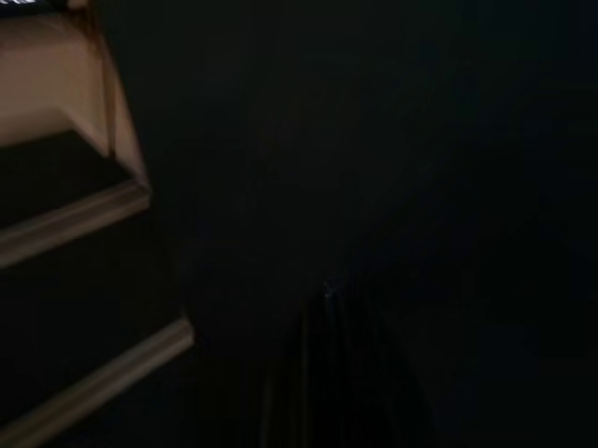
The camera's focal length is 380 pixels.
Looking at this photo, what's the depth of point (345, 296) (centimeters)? approx. 9.6 centimeters
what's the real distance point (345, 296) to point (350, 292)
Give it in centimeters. approx. 0.3 centimeters
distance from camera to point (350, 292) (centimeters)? approx. 9.9 centimeters
